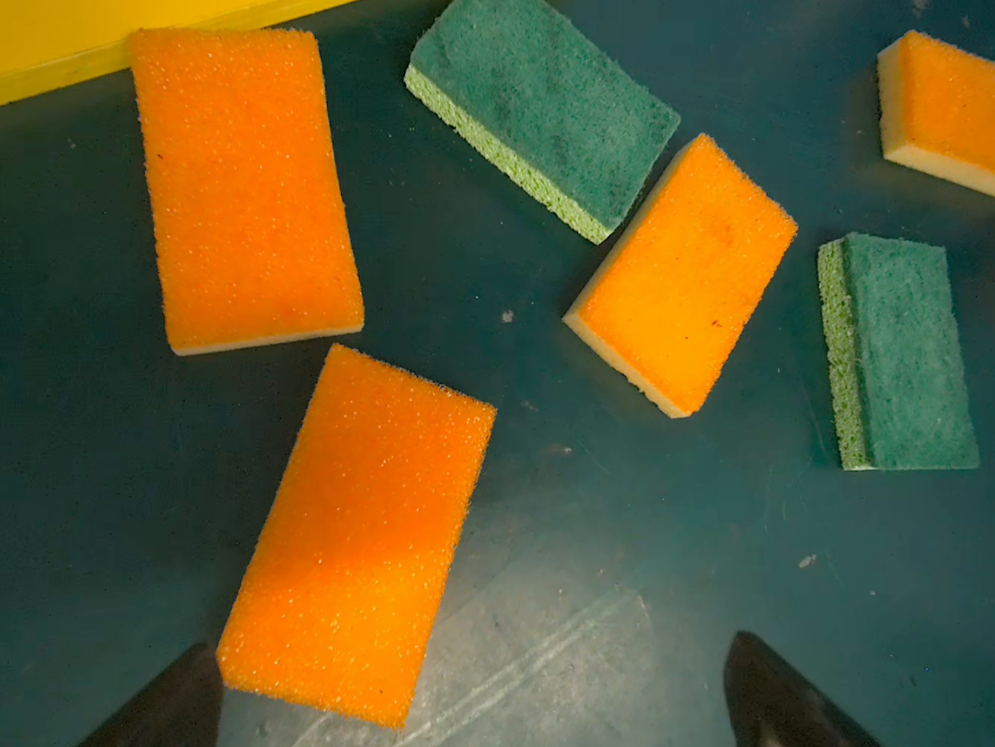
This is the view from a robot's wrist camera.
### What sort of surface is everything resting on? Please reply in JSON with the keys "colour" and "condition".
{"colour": "dark blue-green", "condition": "scuffed and scratched"}

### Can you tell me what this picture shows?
Several orange and green scrubbing sponges are scattered on a dark surface, with a yellow object in the top-left corner and two dark, blurry gripper tips at the bottom.

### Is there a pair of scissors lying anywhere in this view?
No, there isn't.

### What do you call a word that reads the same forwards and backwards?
It's called a palindrome.

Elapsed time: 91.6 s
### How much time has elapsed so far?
91.6 s

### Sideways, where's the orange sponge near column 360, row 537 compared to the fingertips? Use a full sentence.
The left/right gap between the gripper fingers and the orange sponge near column 360, row 537 measures 3.7 centimetres to the left.

